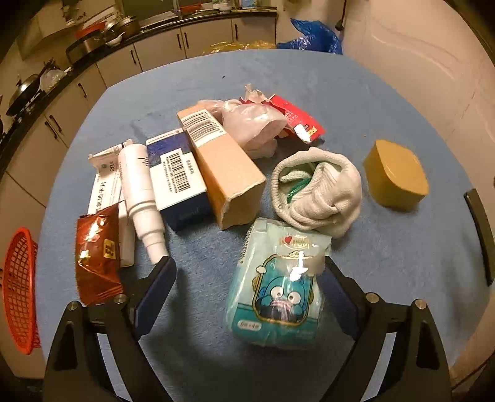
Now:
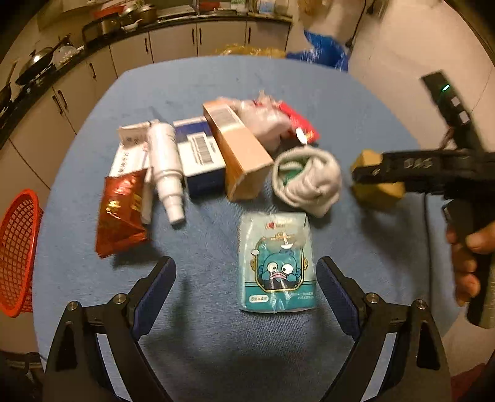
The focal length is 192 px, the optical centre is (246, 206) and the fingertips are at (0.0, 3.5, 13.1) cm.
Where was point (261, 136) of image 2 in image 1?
[252, 142]
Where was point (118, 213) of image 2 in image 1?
[90, 264]
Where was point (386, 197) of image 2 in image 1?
[408, 196]
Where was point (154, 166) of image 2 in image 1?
[127, 200]
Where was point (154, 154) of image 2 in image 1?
[125, 184]
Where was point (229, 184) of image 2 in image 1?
[216, 210]
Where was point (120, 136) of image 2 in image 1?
[94, 164]
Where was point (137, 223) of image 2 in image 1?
[113, 274]
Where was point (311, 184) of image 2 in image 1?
[324, 200]
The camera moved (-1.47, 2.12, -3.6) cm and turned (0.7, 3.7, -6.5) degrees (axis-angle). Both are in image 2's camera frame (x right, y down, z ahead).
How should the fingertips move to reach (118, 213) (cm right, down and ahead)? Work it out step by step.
In image 1: (90, 264)
Lens distortion: too large to triangulate
Estimated depth ≈ 11.5 cm
Right of the camera ≈ -9.2 cm
Down from the camera ≈ 0.5 cm
Offset = (right, down, depth) - fingertips = (-9.2, 0.5, 11.5) - (0.0, 3.5, 13.1) = (-9.2, -3.0, -1.6) cm
Is that point where the fingertips would close? no
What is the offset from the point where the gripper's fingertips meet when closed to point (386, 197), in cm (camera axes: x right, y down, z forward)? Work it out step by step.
In image 1: (408, 196)
Lens distortion: too large to triangulate
Estimated depth ≈ 17.3 cm
Right of the camera ≈ 15.7 cm
Down from the camera ≈ -1.0 cm
Offset = (right, down, depth) - fingertips = (15.7, -1.0, 17.3) - (0.0, 3.5, 13.1) = (15.7, -4.5, 4.2) cm
Is that point where the fingertips would close? no
